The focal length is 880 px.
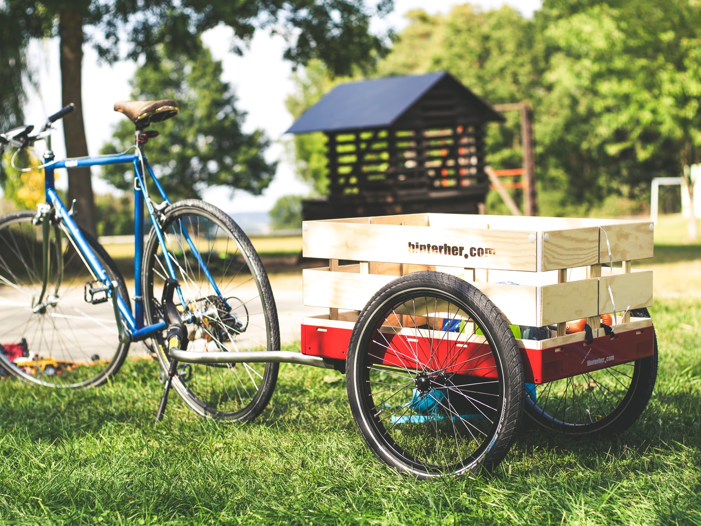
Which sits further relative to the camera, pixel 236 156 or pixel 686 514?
pixel 236 156

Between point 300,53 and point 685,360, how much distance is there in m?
13.0

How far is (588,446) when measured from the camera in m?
3.69

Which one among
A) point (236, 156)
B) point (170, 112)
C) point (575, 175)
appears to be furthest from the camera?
point (236, 156)

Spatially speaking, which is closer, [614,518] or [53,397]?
[614,518]

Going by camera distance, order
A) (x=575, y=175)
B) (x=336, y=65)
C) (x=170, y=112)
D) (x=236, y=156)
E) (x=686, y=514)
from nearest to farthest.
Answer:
(x=686, y=514)
(x=170, y=112)
(x=336, y=65)
(x=575, y=175)
(x=236, y=156)

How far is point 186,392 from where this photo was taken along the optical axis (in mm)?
4429

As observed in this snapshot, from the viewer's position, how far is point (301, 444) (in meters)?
3.77

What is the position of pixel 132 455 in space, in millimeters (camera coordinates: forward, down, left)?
(3667, 801, 906)

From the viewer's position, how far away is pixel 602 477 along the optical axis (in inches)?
128

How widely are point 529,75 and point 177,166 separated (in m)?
20.8

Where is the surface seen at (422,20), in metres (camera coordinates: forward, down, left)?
(59.92, -16.37, -4.90)

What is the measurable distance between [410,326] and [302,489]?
0.98 m

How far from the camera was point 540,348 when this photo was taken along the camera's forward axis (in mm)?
3086

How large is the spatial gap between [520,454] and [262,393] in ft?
3.95

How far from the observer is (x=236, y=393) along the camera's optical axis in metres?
4.77

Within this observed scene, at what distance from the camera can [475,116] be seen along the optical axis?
16.6m

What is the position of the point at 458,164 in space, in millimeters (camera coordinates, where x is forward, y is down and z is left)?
(16193, -1815, -1993)

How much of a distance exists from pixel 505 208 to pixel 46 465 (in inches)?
1501

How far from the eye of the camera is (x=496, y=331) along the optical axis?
3021 mm

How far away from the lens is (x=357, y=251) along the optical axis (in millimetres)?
3617

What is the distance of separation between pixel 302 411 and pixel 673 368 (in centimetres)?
224

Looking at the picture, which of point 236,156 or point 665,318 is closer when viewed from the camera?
point 665,318
